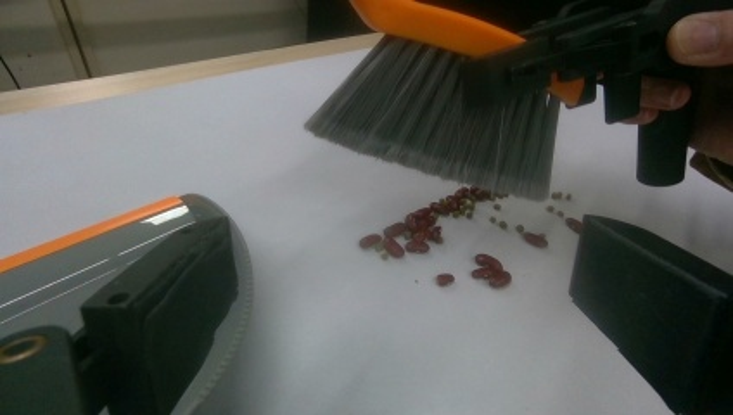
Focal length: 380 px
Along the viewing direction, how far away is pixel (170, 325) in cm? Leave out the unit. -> 6.4
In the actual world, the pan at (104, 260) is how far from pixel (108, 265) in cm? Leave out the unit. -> 0.4
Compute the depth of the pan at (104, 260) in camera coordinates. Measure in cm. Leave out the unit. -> 19.4
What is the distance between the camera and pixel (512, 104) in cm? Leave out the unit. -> 19.0
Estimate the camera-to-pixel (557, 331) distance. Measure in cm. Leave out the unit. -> 20.1
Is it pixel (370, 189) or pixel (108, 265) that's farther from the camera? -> pixel (370, 189)
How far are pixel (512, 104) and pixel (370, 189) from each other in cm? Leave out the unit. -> 11.9
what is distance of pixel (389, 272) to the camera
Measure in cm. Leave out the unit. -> 21.9
